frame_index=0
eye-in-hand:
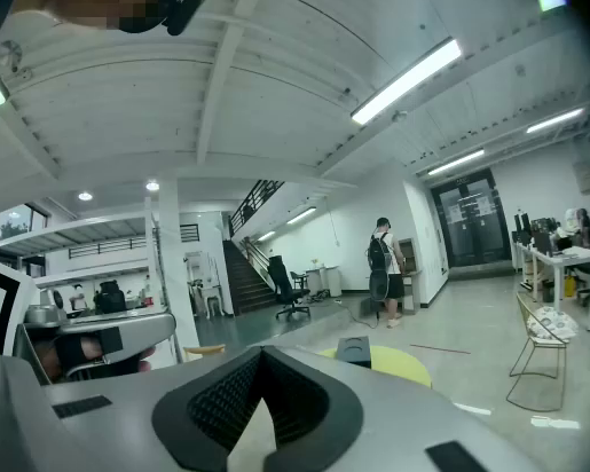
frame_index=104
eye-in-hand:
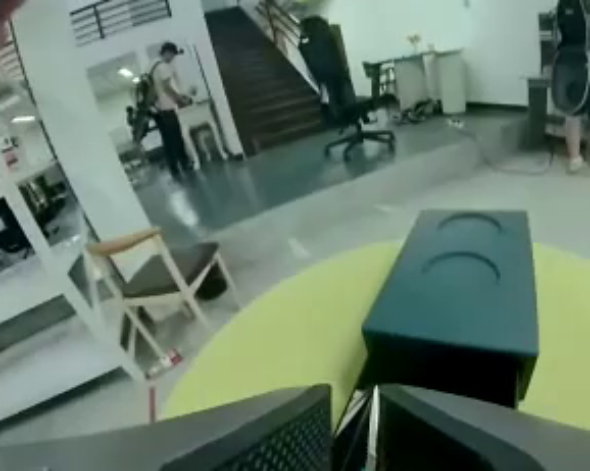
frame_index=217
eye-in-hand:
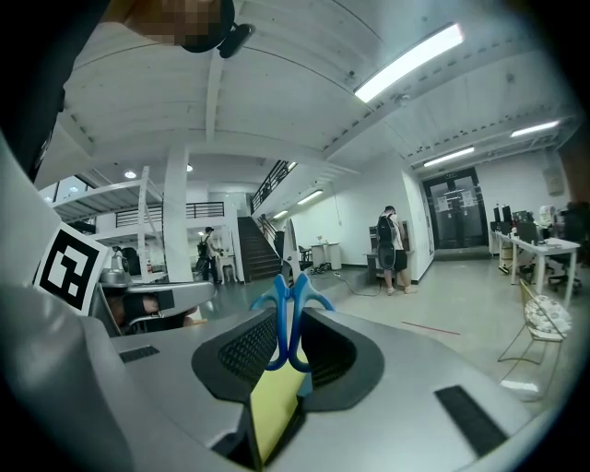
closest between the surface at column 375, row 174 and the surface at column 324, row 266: The surface at column 375, row 174.
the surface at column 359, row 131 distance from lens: 1.65 metres.
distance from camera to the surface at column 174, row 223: 1.25 metres.
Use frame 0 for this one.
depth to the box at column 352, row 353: 0.63 metres.
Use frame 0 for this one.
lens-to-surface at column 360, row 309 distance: 2.91 metres.
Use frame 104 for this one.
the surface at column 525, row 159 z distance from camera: 2.06 metres.
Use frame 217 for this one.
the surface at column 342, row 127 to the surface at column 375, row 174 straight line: 1.44 metres.
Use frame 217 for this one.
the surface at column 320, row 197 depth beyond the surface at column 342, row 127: 2.41 metres.
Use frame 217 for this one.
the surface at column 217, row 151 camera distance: 1.61 metres.
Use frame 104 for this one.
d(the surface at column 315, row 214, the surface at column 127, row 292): 1.12 metres.
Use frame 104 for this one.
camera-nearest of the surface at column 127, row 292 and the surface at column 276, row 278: The surface at column 127, row 292.
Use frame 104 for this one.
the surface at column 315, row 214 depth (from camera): 1.90 metres.
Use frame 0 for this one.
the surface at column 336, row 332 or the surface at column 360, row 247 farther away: The surface at column 360, row 247.
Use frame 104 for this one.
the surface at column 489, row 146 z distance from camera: 2.14 metres.
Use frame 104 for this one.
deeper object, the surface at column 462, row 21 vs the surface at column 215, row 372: The surface at column 462, row 21.
